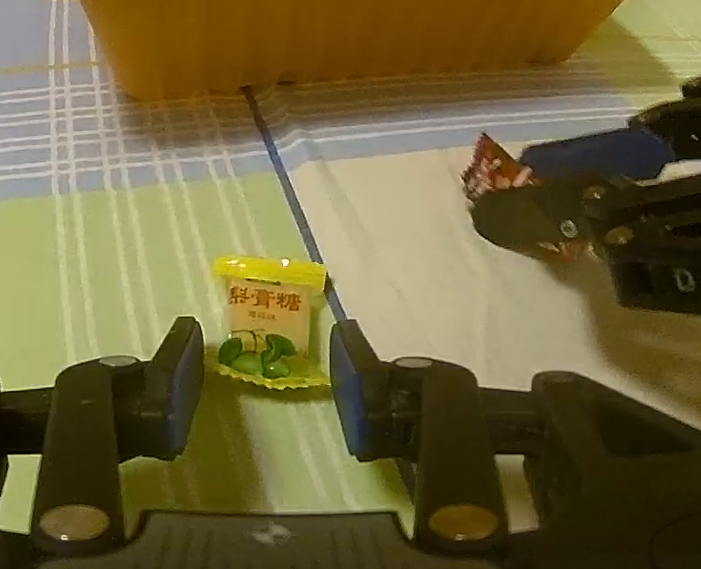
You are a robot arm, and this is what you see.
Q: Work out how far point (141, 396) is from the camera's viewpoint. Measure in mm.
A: 103 millimetres
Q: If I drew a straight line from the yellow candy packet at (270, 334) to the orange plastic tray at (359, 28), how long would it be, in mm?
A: 122 millimetres
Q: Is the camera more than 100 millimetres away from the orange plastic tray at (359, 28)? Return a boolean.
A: true
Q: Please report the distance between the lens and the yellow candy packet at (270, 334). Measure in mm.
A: 172 millimetres
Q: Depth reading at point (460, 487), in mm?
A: 74 millimetres
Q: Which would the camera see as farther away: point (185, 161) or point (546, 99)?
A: point (546, 99)
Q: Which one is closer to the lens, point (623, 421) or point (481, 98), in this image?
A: point (623, 421)
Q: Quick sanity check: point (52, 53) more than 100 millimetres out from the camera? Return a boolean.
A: true
